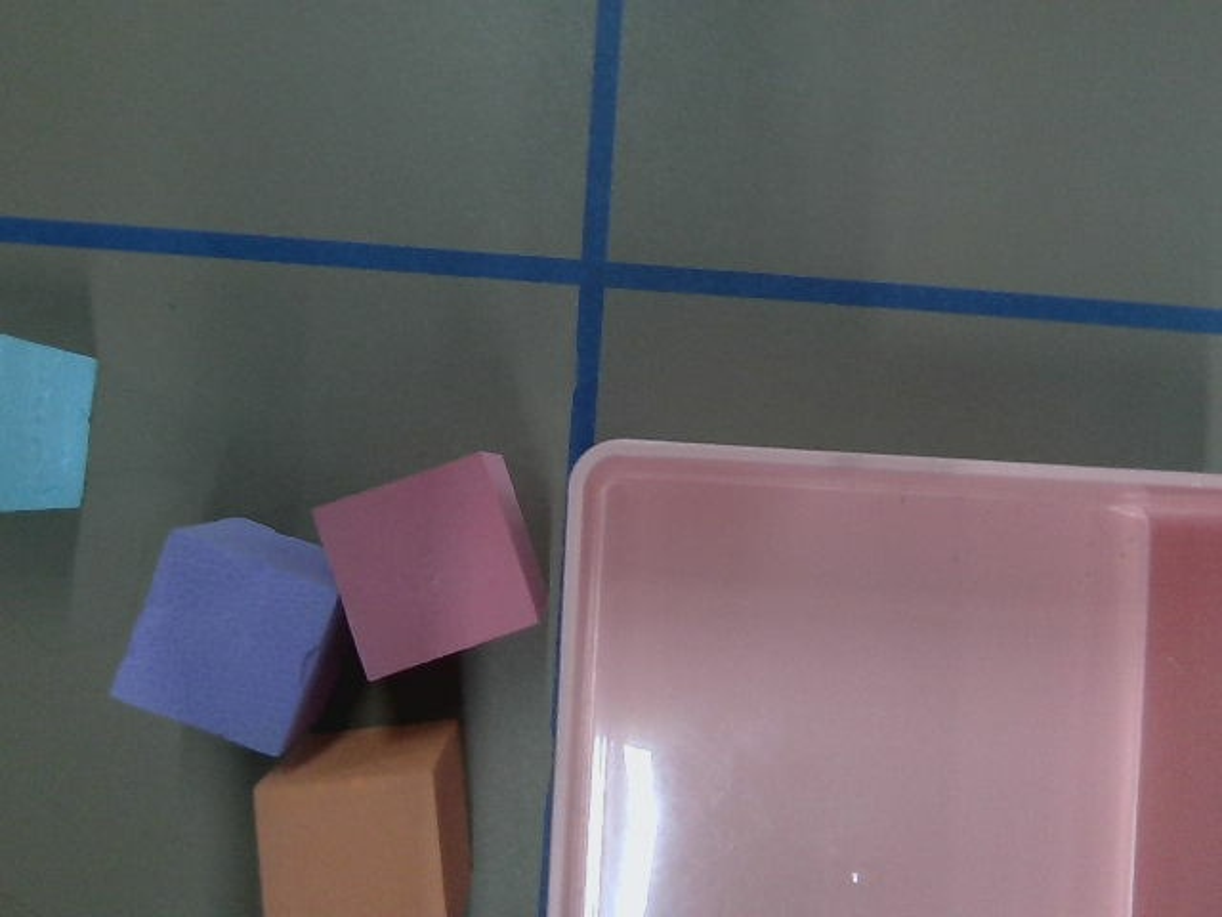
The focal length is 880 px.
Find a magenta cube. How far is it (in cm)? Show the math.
Position in the image: (430, 554)
Edge pixels: (405, 479), (461, 647)
Size in pixels = √((461 - 405)² + (647 - 479)²) = 177 px
Actual size ≈ 5.9 cm
Depth = focal length × actual size / size in pixels = 880 × 5.9 / 177 = 29.3 cm
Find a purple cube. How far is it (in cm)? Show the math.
Position in the image: (231, 658)
Edge pixels: (147, 596), (337, 667)
Size in pixels = √((337 - 147)² + (667 - 596)²) = 203 px
Actual size ≈ 6.7 cm
Depth = focal length × actual size / size in pixels = 880 × 6.7 / 203 = 29.0 cm
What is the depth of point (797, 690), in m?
0.35
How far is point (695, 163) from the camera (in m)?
0.35
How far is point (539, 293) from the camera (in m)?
0.35
